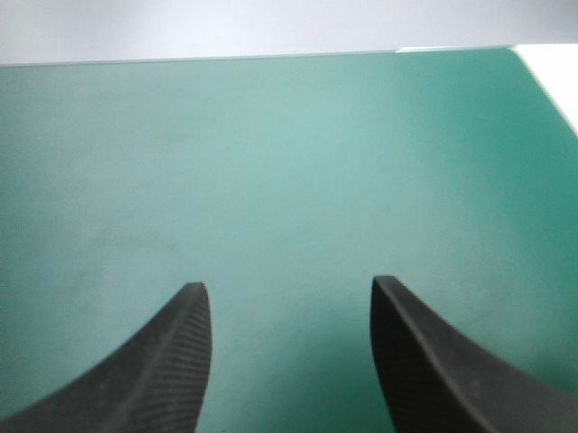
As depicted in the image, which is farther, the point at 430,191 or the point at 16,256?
the point at 430,191

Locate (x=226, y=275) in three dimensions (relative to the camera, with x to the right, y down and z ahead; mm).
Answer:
(-61, 84, 463)

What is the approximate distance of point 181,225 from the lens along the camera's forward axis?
0.474 meters

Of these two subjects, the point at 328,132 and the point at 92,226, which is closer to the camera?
the point at 92,226

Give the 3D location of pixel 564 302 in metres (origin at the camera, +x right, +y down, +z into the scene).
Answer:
(0.297, 0.116, 0.481)

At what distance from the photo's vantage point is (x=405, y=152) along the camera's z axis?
0.595m

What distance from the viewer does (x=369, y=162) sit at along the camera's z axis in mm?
590

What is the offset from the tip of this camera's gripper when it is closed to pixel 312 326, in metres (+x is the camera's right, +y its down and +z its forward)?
(0.026, 0.106, 0.346)

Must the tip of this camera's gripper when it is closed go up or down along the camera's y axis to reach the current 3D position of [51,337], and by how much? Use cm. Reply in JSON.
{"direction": "down", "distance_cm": 8.9}

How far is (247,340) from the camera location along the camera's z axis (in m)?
0.435

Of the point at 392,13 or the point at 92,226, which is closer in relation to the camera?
the point at 92,226

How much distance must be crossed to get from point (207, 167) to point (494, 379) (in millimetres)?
476

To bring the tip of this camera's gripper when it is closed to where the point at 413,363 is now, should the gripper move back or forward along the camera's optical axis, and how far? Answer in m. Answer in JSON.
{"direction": "back", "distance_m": 0.033}

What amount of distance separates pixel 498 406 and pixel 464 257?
0.487 m

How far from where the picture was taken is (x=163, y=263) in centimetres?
44.6

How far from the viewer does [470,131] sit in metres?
0.603

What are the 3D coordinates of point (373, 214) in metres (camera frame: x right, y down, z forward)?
(0.108, 0.025, 0.549)

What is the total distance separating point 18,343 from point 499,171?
55.0 centimetres

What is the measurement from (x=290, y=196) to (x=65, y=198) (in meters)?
0.245

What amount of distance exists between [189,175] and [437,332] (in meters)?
0.449

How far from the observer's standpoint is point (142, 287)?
0.426 metres

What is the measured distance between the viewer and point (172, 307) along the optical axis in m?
0.101

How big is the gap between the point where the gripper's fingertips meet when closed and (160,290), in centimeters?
34.0

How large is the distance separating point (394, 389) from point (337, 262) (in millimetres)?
417

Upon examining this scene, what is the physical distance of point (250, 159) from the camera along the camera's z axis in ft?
1.822
